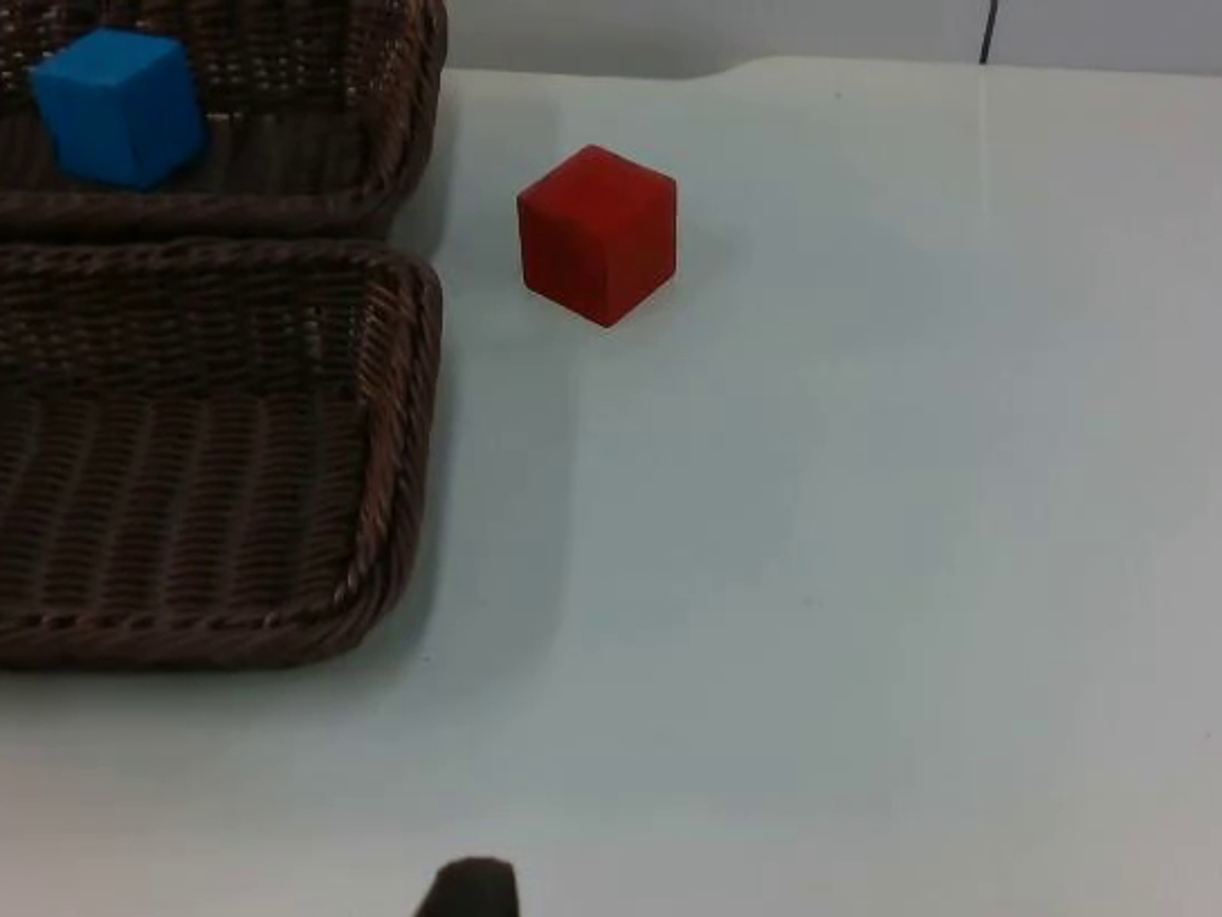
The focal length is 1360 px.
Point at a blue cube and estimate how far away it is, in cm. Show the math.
Location: (115, 95)
Endpoints: (55, 134), (192, 84)
Apparent size = √((192 - 55)² + (134 - 84)²) = 146 px
Actual size ≈ 6.6 cm
Distance = focal length · actual size / apparent size = 1360 · 6.6 / 146 = 61.5 cm
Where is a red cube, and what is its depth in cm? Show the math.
Location: (598, 219)
Endpoints: (520, 202), (675, 267)
Apparent size = √((675 - 520)² + (267 - 202)²) = 168 px
Actual size ≈ 7.6 cm
Distance = focal length · actual size / apparent size = 1360 · 7.6 / 168 = 61.5 cm
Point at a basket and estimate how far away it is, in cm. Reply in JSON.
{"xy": [144, 455], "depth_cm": 53.5}
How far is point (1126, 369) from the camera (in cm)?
56.6
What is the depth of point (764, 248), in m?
0.63
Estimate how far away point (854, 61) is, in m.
0.72
